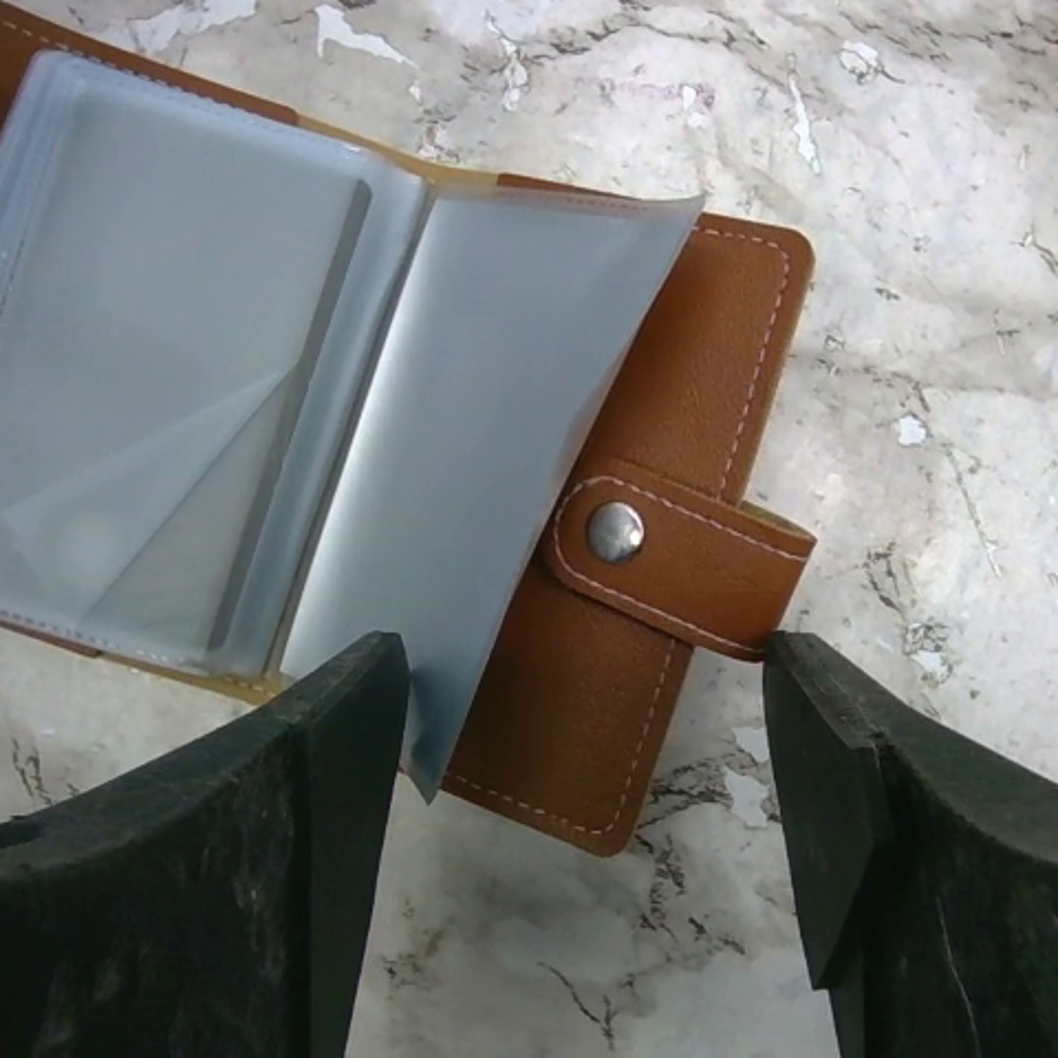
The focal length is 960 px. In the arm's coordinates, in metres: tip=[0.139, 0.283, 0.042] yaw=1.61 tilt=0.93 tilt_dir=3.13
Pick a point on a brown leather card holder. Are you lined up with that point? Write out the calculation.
Brown leather card holder: pixel (607, 627)
Going straight down, the gripper lands at: (587, 652)
Gap right in the image ≈ 0.003 m
Gap up in the image ≈ 0.004 m
Image right, in the arm's axes = (cos(yaw), sin(yaw)) = (cos(1.61), sin(1.61)) = (-0.039, 0.999)
Image up, in the arm's axes = (-sin(yaw), cos(yaw)) = (-0.999, -0.039)
Move = gap right × image right + gap up × image up = 0.003 × (-0.039, 0.999) + 0.004 × (-0.999, -0.039) = (-0.004, 0.003) m
Target = tip + move = (0.139, 0.283) + (-0.004, 0.003) = (0.135, 0.286) m
Length of the move = √((-0.004)² + 0.003²) = 0.005 m
Lined up (within 0.02 m)? 0.005 < 0.02, so yes
